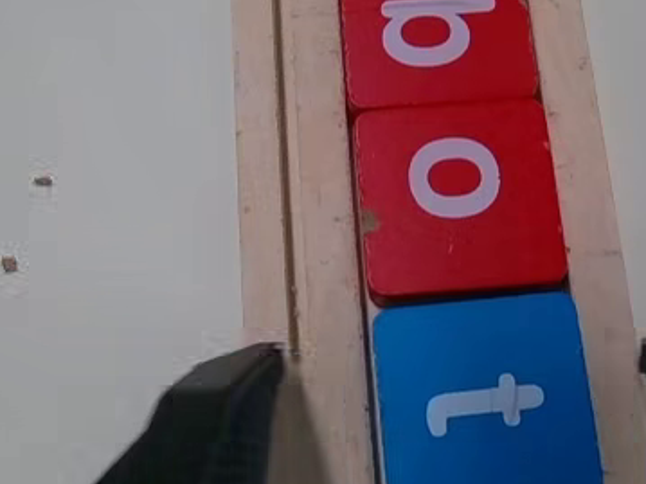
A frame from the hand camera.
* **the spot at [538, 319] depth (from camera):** 10 cm
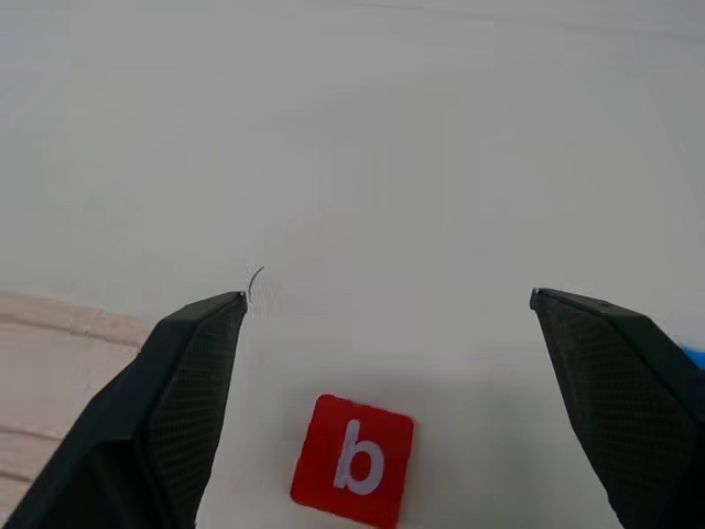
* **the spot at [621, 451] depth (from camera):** 7 cm
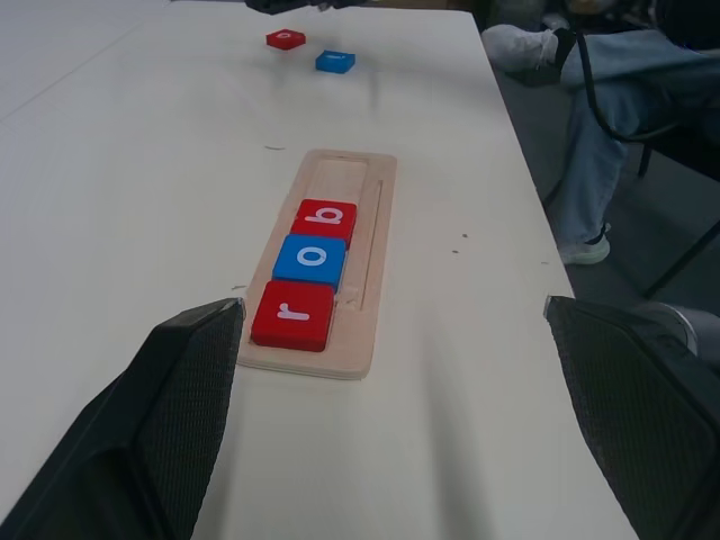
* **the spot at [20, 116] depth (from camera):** 32 cm
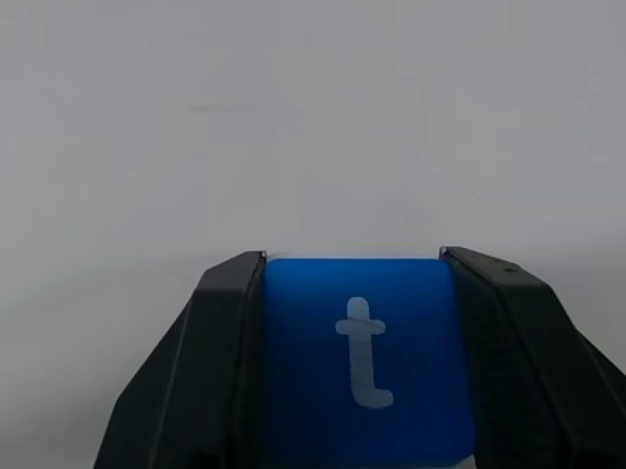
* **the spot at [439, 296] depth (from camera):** 9 cm
